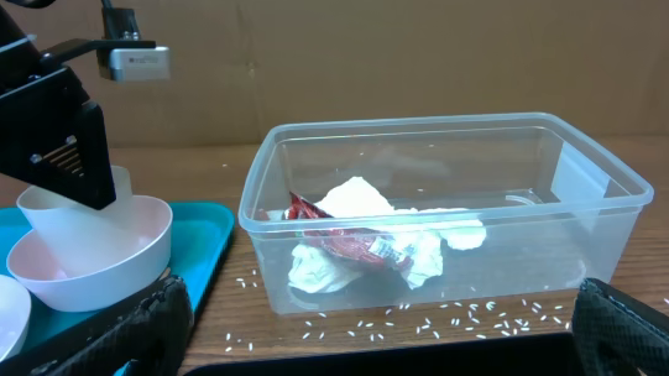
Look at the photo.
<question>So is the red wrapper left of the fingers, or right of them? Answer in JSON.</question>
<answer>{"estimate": "left"}</answer>
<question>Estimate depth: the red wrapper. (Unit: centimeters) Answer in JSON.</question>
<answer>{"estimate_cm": 29.5}</answer>
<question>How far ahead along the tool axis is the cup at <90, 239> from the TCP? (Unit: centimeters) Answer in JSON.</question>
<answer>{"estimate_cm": 19.0}</answer>
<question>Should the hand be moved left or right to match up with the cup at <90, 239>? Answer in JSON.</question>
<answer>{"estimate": "left"}</answer>
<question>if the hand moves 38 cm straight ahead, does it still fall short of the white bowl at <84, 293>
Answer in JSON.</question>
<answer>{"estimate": false}</answer>
